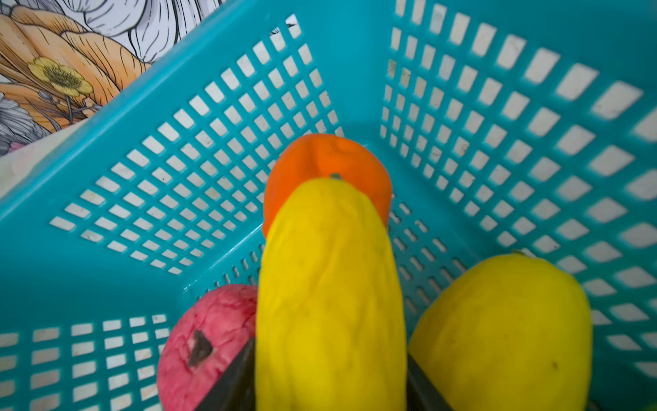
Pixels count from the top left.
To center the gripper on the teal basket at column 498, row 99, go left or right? Right
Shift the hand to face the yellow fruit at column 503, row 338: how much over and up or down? Right by 60 millimetres; up by 21 millimetres
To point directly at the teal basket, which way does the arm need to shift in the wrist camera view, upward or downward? Up
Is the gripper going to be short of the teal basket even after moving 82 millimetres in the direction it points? No
